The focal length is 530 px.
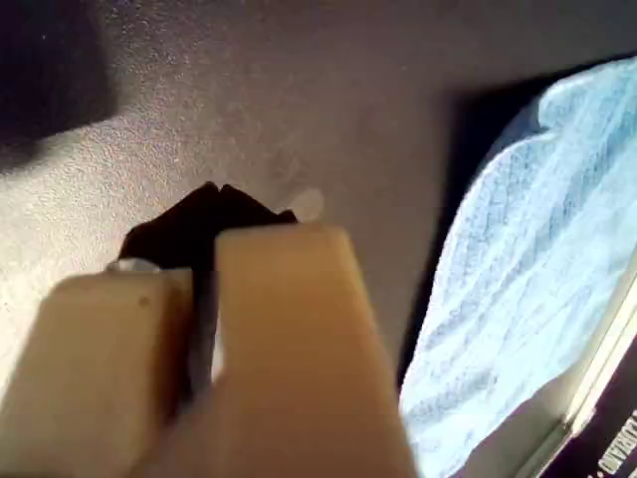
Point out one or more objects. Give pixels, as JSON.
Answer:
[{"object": "cloth", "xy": [518, 289]}]

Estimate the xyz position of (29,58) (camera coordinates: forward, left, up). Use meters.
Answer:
(0.082, 0.042, 0.029)

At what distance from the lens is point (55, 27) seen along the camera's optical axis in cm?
8.1

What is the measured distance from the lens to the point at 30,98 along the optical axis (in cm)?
8.5

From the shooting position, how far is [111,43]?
88mm

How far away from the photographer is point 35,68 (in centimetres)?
8.3

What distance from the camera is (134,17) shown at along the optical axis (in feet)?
0.288

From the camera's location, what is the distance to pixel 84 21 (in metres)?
0.083

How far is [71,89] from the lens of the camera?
88mm

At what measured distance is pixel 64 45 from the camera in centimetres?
8.4
